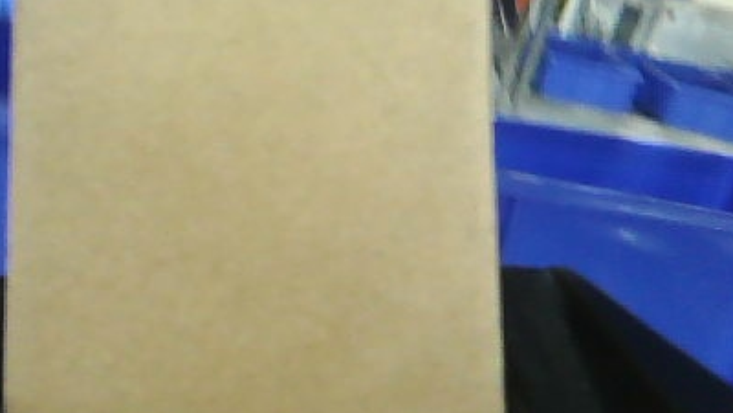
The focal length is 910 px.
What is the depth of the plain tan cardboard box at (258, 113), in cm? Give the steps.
Physical span ≈ 4.6 cm
Edge pixels: (15, 113), (488, 113)
Span in pixels = 488 - 15 = 473 px
Depth = focal length × physical span / span in pixels = 910 × 4.6 / 473 = 8.8 cm
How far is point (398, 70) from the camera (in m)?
0.088
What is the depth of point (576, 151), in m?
0.880
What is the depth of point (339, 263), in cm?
8.7
